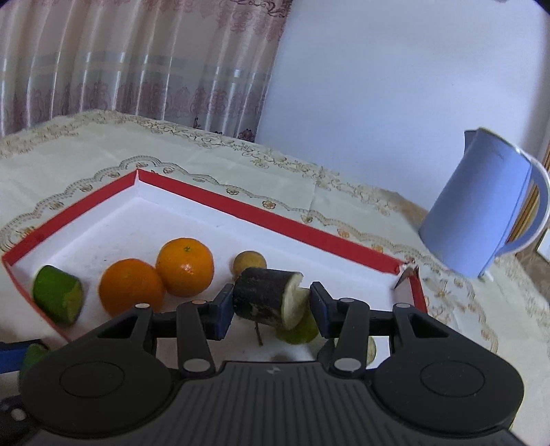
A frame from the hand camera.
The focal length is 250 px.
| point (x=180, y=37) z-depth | 69.7 centimetres |
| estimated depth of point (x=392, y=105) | 84.7 centimetres |
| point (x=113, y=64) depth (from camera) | 60.0 centimetres |
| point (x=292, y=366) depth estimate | 5.6 centimetres |
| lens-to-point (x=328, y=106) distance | 100.7 centimetres |
